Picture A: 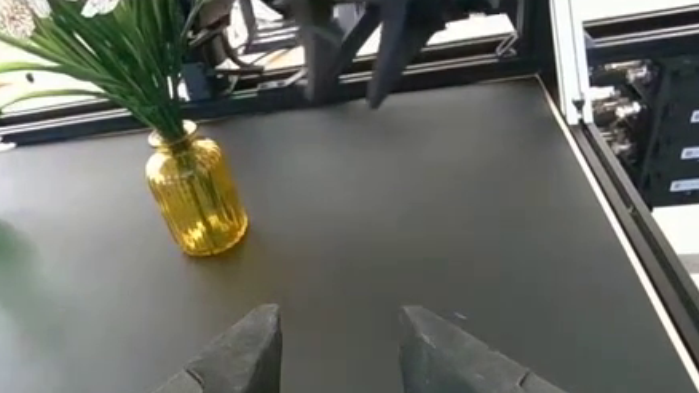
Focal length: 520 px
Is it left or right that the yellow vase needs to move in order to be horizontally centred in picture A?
right
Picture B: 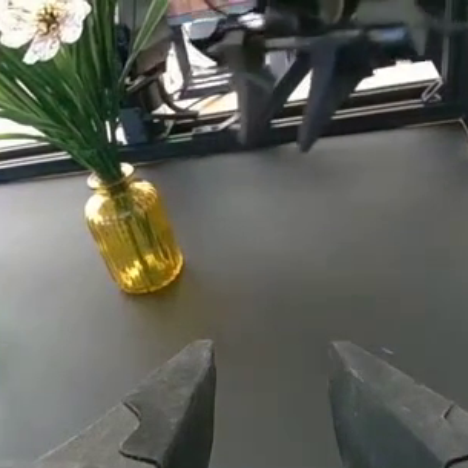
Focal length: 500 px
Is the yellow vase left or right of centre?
left
